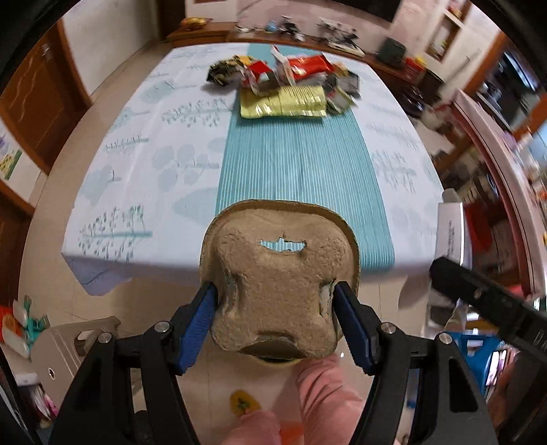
Looking at this photo, what's the depth of the spot at (452,209) in m? Return JSON.
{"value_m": 0.116}
depth of the spot at (159,103)
Give it in m. Return JSON.
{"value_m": 0.316}
Report the depth value at the spot at (229,377). Give it in m. Return JSON.
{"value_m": 0.663}
Distance between the spot at (159,103) and the spot at (229,377) please
Give it in m. Return JSON.
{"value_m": 0.915}
Need the farther of the spot at (258,402) and the spot at (424,163) from the camera. Return JSON.
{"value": "spot at (258,402)"}
What's the straight distance from the spot at (452,209) over to the spot at (402,105) in m? Return JSON.
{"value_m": 2.008}
When you look at this picture and think about how far things are from the camera, which would you say is nearer, the spot at (402,105) or the spot at (377,94)? Return JSON.
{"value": "spot at (377,94)"}
what's the real distance the spot at (258,402) to the spot at (424,163)
Give it in m. Return JSON.
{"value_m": 0.970}
